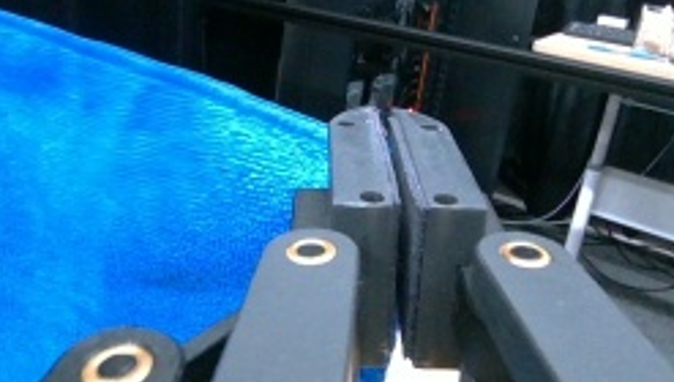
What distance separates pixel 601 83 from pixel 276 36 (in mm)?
832

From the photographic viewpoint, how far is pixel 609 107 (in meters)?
1.495

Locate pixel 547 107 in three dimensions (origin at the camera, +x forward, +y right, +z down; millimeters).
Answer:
(1965, 702, -280)

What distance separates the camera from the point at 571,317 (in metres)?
0.063

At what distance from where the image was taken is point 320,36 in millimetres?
1620

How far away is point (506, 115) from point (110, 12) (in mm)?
1035

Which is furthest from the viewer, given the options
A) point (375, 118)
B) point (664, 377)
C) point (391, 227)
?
point (375, 118)

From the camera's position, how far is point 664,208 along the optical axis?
1538 mm

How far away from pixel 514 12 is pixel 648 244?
958 mm

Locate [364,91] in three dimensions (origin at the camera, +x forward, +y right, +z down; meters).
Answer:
(1.966, 0.092, -0.335)

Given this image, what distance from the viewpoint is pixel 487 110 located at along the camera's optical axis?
1.675 meters

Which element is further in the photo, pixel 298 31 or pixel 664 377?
pixel 298 31

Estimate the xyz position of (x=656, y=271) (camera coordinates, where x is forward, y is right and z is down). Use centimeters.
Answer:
(185.0, 98.4, 24.5)

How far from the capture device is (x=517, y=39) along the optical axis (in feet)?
4.905

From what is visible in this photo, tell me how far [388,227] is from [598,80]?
1043 millimetres

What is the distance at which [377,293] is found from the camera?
8.6 cm

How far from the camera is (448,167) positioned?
0.296ft

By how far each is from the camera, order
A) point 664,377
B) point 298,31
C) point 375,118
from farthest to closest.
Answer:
point 298,31 > point 375,118 > point 664,377

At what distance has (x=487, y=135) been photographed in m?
1.663

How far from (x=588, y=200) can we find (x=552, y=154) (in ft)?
1.418

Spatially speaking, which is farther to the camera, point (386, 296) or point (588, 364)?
point (386, 296)

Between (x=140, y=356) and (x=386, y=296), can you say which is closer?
(x=140, y=356)
